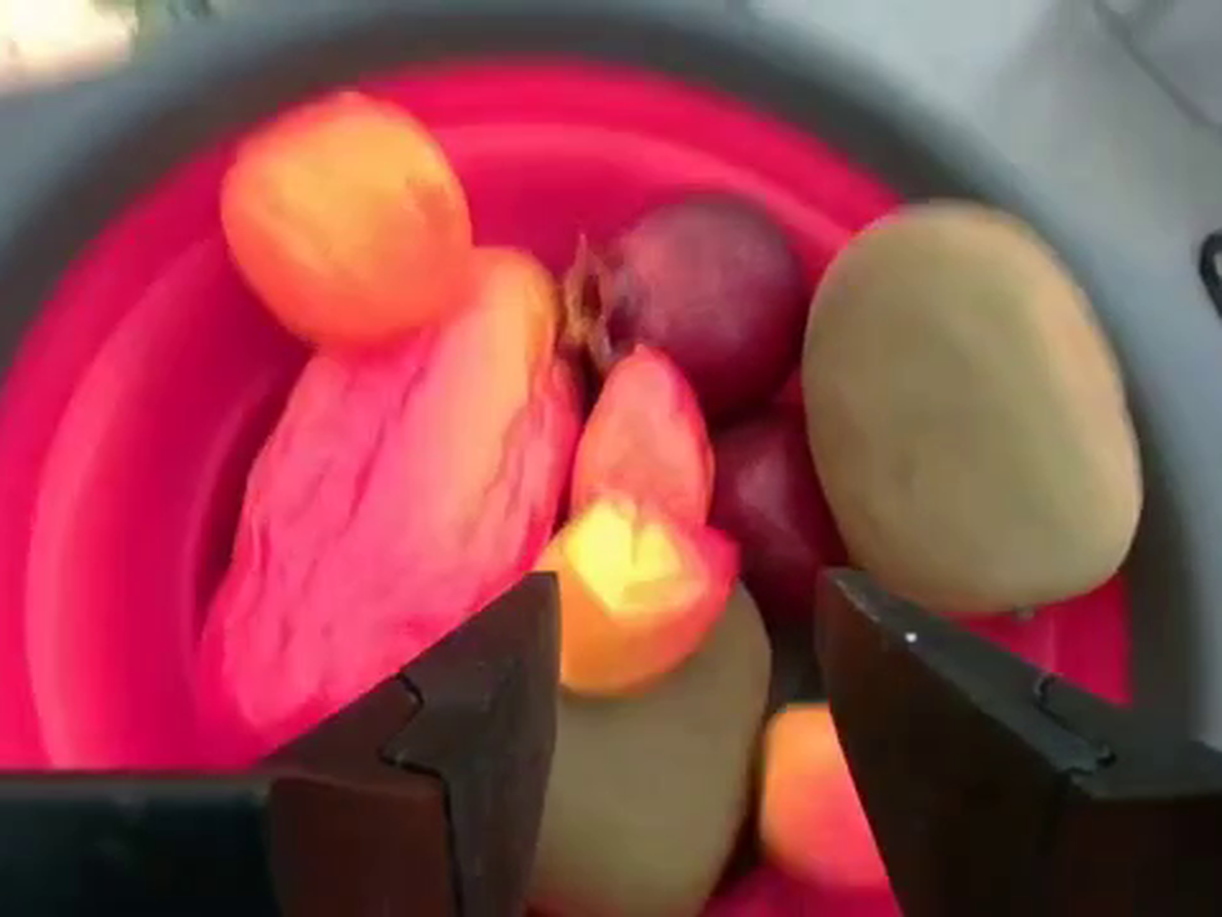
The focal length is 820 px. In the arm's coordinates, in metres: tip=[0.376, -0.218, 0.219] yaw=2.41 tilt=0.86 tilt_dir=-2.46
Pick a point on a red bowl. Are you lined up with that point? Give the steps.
Red bowl: at (44, 510)
Spot straight below the gripper: (661, 629)
Error right in the image ~ -0.089 m
Error up in the image ~ 0.013 m
Image right, in the arm's axes = (cos(yaw), sin(yaw)) = (cos(2.41), sin(2.41)) = (-0.744, 0.668)
Image up, in the arm's axes = (-sin(yaw), cos(yaw)) = (-0.668, -0.744)
Move = error right * image right + error up * image up = -0.089 * (-0.744, 0.668) + 0.013 * (-0.668, -0.744) = (0.058, -0.069) m
New position = tip + move = (0.376, -0.218) + (0.058, -0.069) = (0.434, -0.287) m
Distance to move = sqrt(0.058**2 + (-0.069)**2) = 0.090 m
Lined up (within 0.02 m)? 0.090 >= 0.02, so no
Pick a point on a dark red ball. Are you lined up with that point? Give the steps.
Dark red ball: at (709, 281)
Spot straight below the gripper: (661, 629)
Error right in the image ~ 0.010 m
Error up in the image ~ 0.062 m
Image right, in the arm's axes = (cos(yaw), sin(yaw)) = (cos(2.41), sin(2.41)) = (-0.744, 0.668)
Image up, in the arm's axes = (-sin(yaw), cos(yaw)) = (-0.668, -0.744)
Move = error right * image right + error up * image up = 0.010 * (-0.744, 0.668) + 0.062 * (-0.668, -0.744) = (-0.049, -0.039) m
New position = tip + move = (0.376, -0.218) + (-0.049, -0.039) = (0.327, -0.257) m
Distance to move = sqrt((-0.049)**2 + (-0.039)**2) = 0.063 m
Lined up (within 0.02 m)? 0.063 >= 0.02, so no
